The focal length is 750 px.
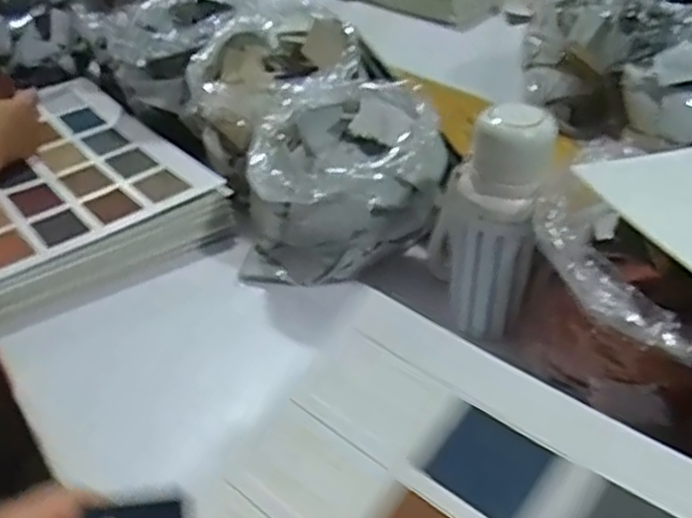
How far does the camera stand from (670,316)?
51.4cm

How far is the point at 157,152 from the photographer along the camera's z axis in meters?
0.993

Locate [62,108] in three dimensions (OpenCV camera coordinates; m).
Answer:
(-0.414, -0.221, 1.101)

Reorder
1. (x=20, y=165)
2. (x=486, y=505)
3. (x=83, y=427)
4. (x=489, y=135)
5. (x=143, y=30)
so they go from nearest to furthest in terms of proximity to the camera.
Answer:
(x=486, y=505) < (x=489, y=135) < (x=83, y=427) < (x=20, y=165) < (x=143, y=30)

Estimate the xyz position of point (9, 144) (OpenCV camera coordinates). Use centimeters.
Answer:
(-39.8, -13.5, 89.1)

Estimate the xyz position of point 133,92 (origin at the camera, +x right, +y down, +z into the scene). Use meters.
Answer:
(-0.291, -0.228, 1.029)

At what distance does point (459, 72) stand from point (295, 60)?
1.605ft

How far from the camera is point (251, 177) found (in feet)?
2.557

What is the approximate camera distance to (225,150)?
902 mm

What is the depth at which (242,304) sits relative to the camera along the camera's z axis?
2.585 feet

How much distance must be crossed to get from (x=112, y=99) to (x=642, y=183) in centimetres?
83.4

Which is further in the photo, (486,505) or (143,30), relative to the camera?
(143,30)

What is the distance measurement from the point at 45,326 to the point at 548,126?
511 millimetres

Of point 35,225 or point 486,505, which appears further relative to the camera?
point 35,225

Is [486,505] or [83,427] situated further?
[83,427]

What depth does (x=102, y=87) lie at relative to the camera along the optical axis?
46.76 inches

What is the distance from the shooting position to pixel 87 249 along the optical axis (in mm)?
789

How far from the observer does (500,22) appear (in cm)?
146.0

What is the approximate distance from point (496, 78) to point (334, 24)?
1.492 ft

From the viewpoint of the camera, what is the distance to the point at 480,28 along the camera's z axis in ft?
4.821

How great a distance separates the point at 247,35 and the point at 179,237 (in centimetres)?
31.5

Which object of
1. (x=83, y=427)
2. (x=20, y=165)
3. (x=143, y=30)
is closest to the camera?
(x=83, y=427)

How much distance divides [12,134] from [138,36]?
26.2 centimetres
